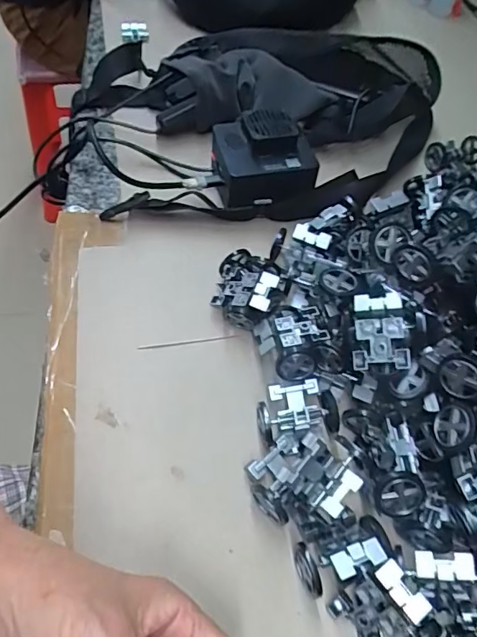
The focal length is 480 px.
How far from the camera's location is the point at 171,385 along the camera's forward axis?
1.077 ft

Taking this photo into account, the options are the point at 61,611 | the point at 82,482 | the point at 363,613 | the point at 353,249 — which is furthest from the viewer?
the point at 353,249

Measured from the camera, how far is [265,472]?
0.290 metres

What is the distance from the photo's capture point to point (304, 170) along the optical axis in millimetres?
393

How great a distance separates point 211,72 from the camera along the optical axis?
0.437 meters

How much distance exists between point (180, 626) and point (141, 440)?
0.117m

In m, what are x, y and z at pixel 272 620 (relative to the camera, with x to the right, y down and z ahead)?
(0.018, 0.161, 0.257)

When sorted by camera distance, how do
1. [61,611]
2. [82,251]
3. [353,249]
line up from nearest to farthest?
[61,611], [353,249], [82,251]

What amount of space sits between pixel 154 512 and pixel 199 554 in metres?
0.035

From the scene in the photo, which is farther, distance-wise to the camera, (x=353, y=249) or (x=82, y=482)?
(x=353, y=249)

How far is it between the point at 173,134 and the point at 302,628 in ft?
1.374

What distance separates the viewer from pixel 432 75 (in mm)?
492

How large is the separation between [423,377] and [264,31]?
43.2cm

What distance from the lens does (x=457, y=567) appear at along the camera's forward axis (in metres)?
0.243

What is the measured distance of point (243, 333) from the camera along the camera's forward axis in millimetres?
350

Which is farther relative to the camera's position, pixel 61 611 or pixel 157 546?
pixel 157 546

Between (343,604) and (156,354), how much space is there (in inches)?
7.44

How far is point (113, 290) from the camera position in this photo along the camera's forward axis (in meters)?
0.363

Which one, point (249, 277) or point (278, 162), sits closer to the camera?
point (249, 277)

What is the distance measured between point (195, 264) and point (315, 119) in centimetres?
19.9

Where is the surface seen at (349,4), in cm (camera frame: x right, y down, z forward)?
(13.9, -39.2, 60.3)

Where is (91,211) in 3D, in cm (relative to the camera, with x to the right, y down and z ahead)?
(-12.5, -9.1, 41.1)

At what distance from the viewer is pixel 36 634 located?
0.177m
